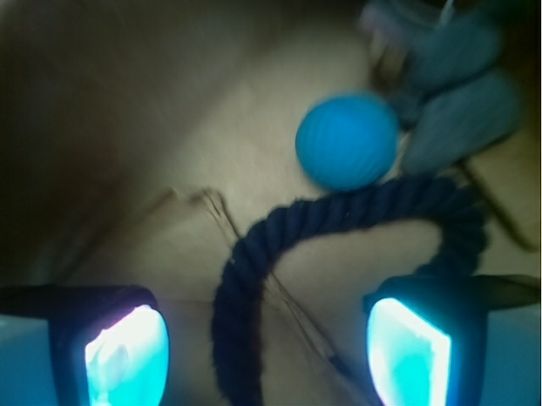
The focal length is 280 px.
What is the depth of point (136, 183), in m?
0.135
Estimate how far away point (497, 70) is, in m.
0.097
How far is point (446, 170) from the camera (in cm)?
12.2
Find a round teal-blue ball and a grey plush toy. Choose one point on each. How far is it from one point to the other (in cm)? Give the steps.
Round teal-blue ball: at (347, 139), depth ~ 10.3 cm
Grey plush toy: at (461, 84), depth ~ 9.8 cm
Difference in the image plane ~ 4.8 cm
Depth difference = 10.3 - 9.8 = 0.5 cm
Distance = sqrt(difference in the image plane**2 + depth difference**2) = sqrt(4.8**2 + 0.5**2) = 4.8 cm
